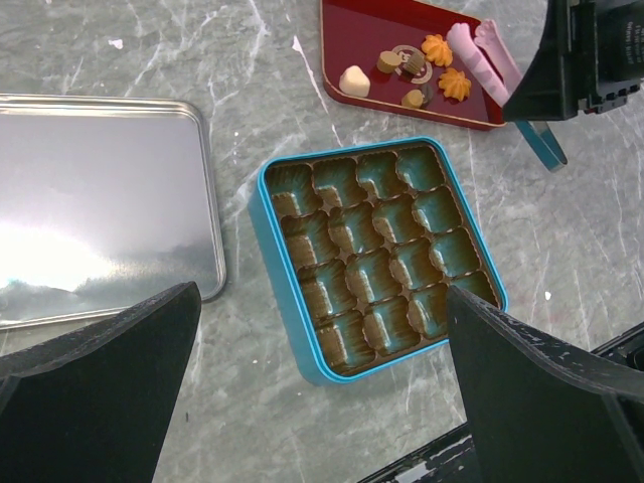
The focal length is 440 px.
please estimate depth for pixel (292, 300)
Measure in inches. Answer: ~13.1 in
What's nearer the camera in this picture, pixel (264, 108) or pixel (155, 277)? Answer: pixel (155, 277)
Which is the more faraway one, the teal tin seen at (276, 243) or pixel (132, 314)? Answer: the teal tin seen at (276, 243)
Does pixel (290, 410) lie beyond 8 in of the camera? Yes or no? Answer: yes
